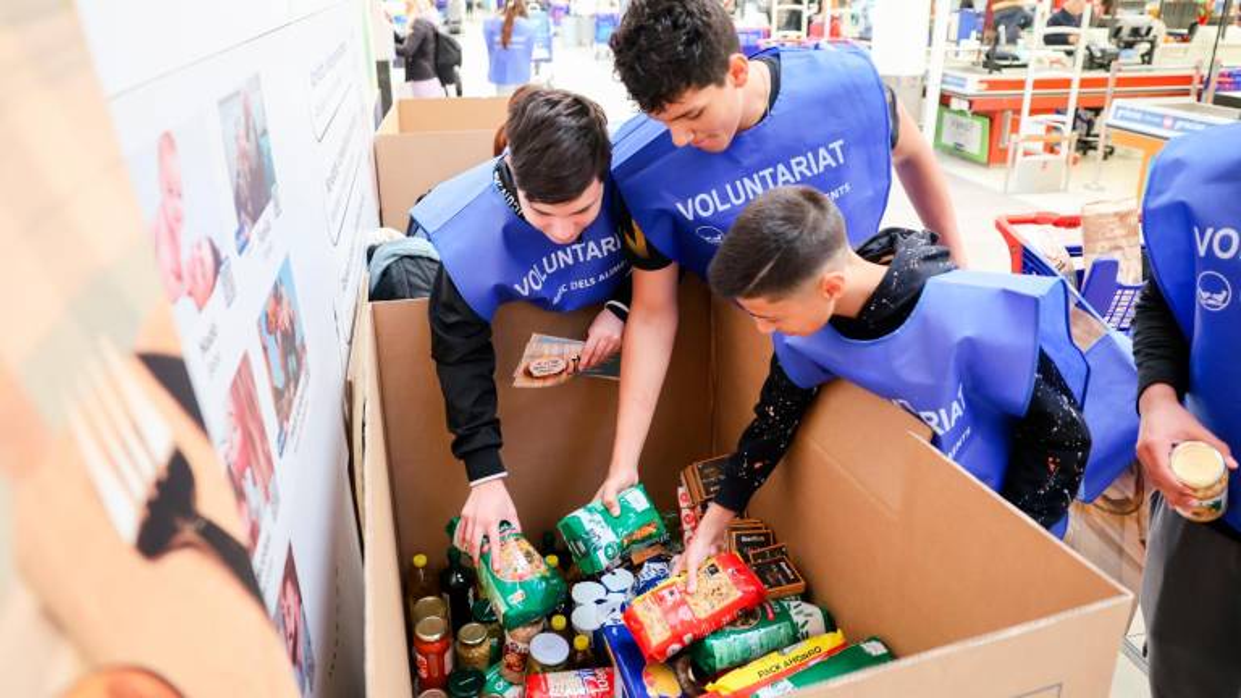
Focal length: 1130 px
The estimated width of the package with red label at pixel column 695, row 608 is 0.3 ft.
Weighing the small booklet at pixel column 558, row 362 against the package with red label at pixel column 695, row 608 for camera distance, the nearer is the package with red label.
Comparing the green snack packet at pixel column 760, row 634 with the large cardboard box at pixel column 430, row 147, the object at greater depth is the large cardboard box.
